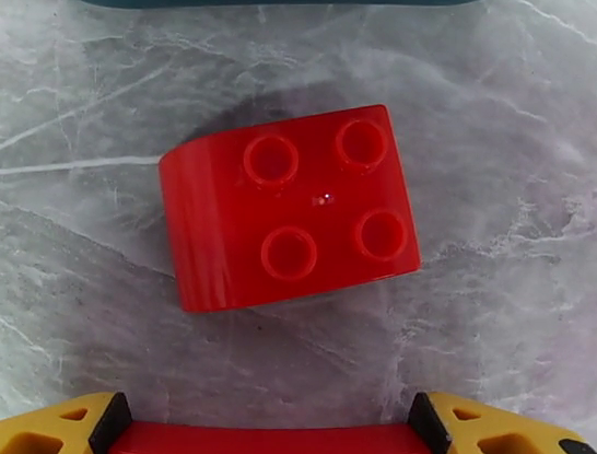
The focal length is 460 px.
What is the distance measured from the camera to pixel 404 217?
3.20 inches

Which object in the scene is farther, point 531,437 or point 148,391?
point 148,391

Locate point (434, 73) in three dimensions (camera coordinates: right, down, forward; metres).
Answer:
(0.034, -0.037, 0.105)

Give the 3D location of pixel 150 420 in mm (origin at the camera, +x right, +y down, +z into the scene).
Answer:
(-33, 45, 95)

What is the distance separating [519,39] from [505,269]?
2.43 inches

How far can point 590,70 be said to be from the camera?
109mm

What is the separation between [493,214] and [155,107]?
0.083 m

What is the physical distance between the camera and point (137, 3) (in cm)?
9.2

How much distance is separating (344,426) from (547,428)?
0.046 m

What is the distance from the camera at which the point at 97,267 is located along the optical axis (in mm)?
97

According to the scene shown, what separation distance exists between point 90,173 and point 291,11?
0.062m

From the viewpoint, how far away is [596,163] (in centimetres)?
10.7

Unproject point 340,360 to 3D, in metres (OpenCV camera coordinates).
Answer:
(0.010, 0.029, 0.099)

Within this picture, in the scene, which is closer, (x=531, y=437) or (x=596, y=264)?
(x=531, y=437)

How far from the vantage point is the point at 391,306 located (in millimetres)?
100

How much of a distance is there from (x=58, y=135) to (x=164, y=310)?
49 mm

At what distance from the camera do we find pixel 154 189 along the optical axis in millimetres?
99

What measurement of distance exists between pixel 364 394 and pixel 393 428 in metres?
0.011

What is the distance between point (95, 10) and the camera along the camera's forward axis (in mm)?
101

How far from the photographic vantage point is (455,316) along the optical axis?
0.331 ft

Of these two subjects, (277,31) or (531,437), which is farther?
(277,31)
